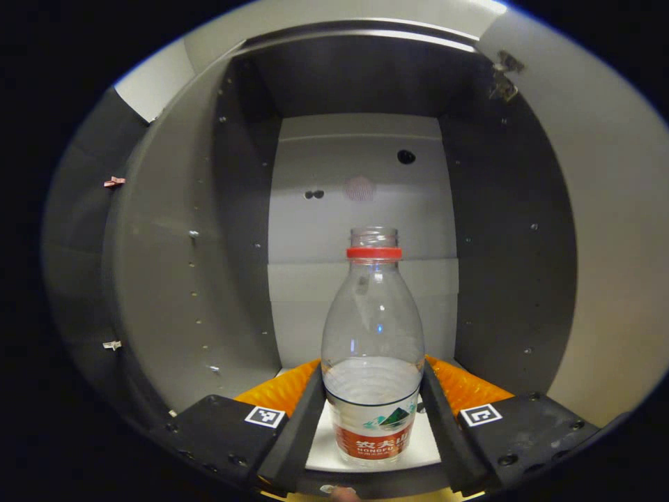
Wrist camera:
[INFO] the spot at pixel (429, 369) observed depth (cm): 10.6
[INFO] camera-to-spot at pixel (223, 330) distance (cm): 23.2
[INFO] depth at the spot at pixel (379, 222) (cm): 39.3
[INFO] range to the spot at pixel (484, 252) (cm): 27.5
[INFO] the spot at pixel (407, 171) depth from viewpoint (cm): 39.8
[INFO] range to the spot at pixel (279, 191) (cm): 41.1
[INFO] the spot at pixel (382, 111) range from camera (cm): 40.3
